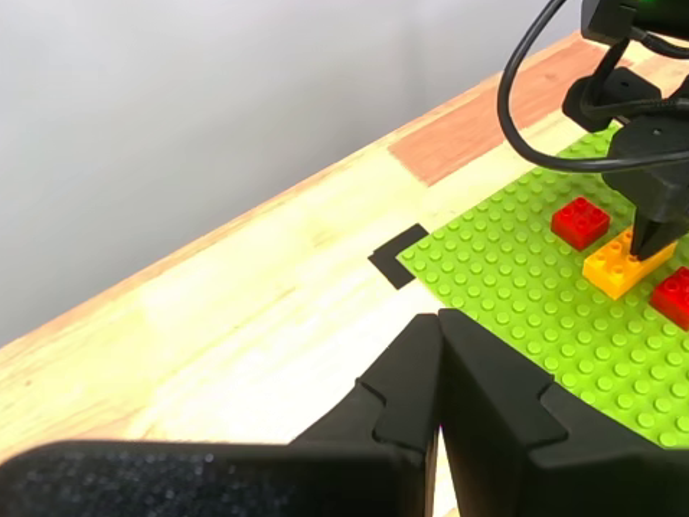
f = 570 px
<question>Find the real distance, not the image one, between the point at (x=59, y=205) and the plate at (x=547, y=304). (Unit: meters)</question>
<answer>0.871</answer>
<question>Find the depth of the plate at (x=547, y=304). (Unit: meters)</question>
<answer>0.410</answer>
<question>From where this photo was taken, how far away is the point at (x=176, y=238) (meters)?</question>
<answer>1.165</answer>
<question>How far does the camera sit from the point at (x=203, y=130) (meters)?</question>
<answer>1.053</answer>
<question>what is distance of the point at (x=59, y=205) to the camera
(Unit: meters)</question>
<answer>0.995</answer>
<question>Give the 3D distance separating the point at (x=203, y=130) and the point at (x=461, y=264). (Unit: meters)</question>
<answer>0.734</answer>
<question>Along the viewing direction, how far away is the point at (x=461, y=264) (meters)?</question>
<answer>0.456</answer>
<question>Need depth of the point at (x=270, y=13) from the camera. (Unit: meters)</question>
<answer>0.984</answer>
